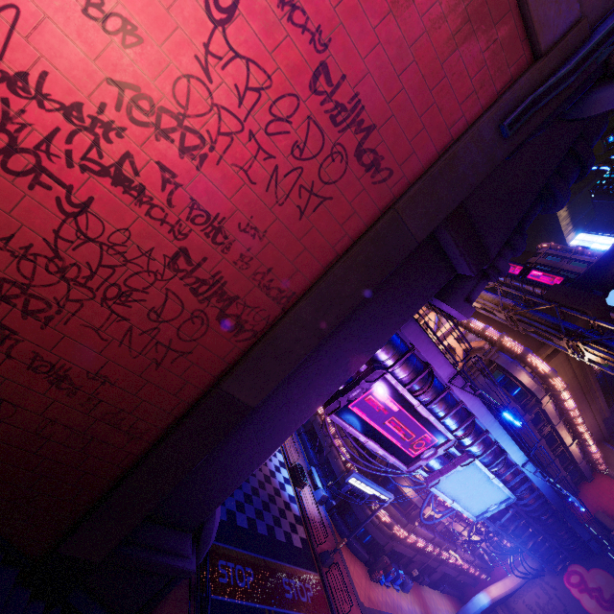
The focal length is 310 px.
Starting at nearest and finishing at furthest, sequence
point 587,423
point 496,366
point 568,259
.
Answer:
point 496,366 < point 587,423 < point 568,259

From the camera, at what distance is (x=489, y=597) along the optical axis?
31.5 metres

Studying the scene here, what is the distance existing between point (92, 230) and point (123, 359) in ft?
9.58

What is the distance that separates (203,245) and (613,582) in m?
47.5

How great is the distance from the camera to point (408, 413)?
13.6 meters

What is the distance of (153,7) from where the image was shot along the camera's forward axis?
5.13m

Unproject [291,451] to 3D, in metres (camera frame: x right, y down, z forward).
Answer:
(-1.63, 14.87, 31.61)

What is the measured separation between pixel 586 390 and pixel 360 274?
36.6m

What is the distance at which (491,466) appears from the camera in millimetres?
18312

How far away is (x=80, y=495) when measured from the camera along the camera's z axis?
8.07 metres

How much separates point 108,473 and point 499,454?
20.5 m

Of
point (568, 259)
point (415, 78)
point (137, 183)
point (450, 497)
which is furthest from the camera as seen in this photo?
point (568, 259)

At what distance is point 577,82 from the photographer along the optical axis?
774 cm

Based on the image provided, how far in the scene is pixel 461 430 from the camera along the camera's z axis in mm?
16250

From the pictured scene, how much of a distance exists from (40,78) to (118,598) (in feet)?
48.7

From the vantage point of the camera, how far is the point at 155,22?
5.20m

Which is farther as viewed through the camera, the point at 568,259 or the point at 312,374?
the point at 568,259

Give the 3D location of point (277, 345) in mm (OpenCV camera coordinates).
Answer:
(-751, 998, 7883)

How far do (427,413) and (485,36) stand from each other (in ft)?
41.7

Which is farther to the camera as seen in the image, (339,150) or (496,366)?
(496,366)

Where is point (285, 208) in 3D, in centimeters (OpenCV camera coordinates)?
(-49, -224, 699)

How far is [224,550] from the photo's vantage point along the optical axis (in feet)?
57.3

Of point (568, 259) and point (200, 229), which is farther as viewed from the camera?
point (568, 259)
